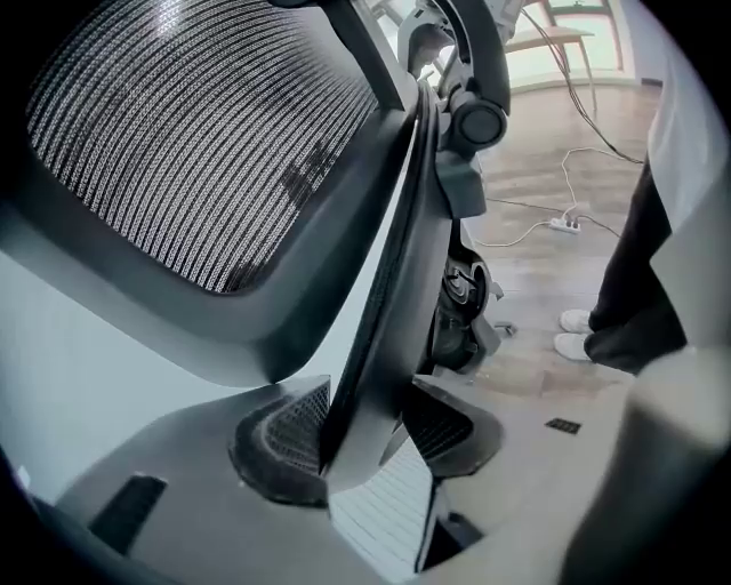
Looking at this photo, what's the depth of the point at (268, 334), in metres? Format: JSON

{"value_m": 0.084}

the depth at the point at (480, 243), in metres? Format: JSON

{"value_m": 0.958}

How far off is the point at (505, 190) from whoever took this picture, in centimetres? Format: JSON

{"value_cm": 90.0}

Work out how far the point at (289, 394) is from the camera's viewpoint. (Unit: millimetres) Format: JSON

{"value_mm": 73}

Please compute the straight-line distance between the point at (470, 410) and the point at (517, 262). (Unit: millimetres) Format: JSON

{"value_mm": 1136}

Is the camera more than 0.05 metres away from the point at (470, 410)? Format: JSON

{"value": true}

